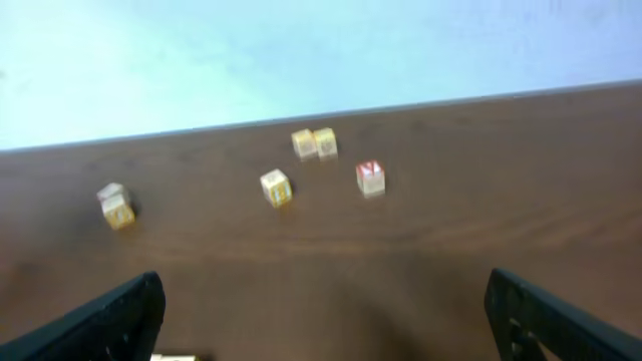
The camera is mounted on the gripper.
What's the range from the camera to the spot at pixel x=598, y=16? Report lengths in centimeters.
Approx. 48.0 centimeters.
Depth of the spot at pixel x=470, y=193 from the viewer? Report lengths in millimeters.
Approx. 400 millimeters.
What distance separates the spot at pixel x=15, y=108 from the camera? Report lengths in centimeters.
Approx. 67.2 centimeters.
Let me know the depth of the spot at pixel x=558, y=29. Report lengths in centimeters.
Approx. 49.4 centimeters.
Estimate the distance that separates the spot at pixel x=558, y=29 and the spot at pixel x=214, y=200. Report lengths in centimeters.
Approx. 58.1 centimeters.
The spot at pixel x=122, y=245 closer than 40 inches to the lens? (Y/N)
Y.
